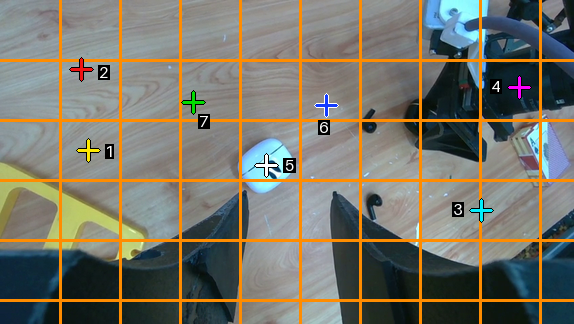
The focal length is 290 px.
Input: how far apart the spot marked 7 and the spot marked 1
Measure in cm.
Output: 10.2 cm
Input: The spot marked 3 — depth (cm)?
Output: 41.0 cm
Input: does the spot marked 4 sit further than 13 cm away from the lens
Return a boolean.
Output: true
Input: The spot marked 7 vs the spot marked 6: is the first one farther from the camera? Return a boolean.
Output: false
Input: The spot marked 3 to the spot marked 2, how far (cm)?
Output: 50.3 cm
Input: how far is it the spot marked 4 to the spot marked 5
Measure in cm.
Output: 23.1 cm
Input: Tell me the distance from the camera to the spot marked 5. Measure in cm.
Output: 28.5 cm
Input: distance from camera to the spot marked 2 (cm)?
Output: 25.9 cm
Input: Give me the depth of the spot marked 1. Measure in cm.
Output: 25.8 cm
